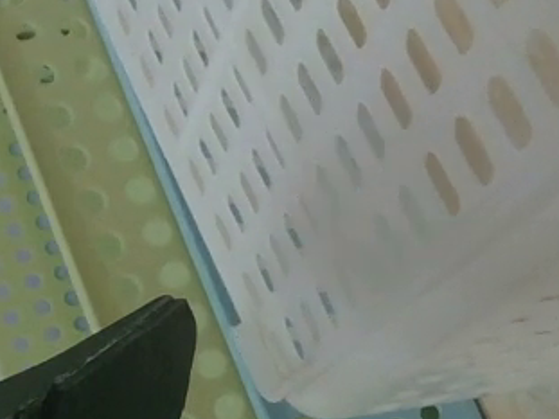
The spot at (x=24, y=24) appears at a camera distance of 26.2cm.
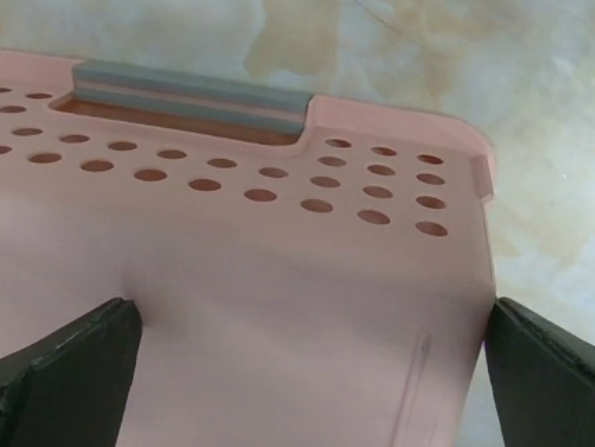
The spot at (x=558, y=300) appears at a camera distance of 21.7cm.
